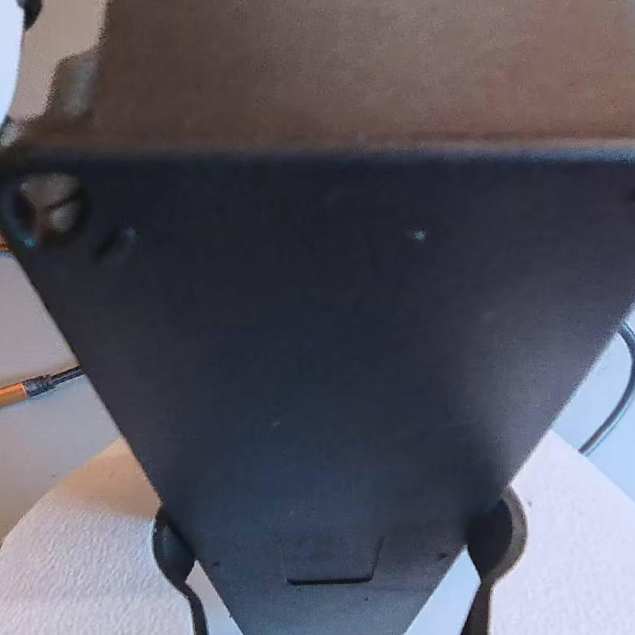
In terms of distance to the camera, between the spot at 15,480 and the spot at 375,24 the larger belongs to the spot at 15,480.
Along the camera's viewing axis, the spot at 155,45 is 2 inches out.
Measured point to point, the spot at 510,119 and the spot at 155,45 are 1 inch apart.
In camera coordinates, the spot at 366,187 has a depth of 2 inches.
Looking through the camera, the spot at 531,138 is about 2 inches away.
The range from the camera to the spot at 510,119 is 2 inches.
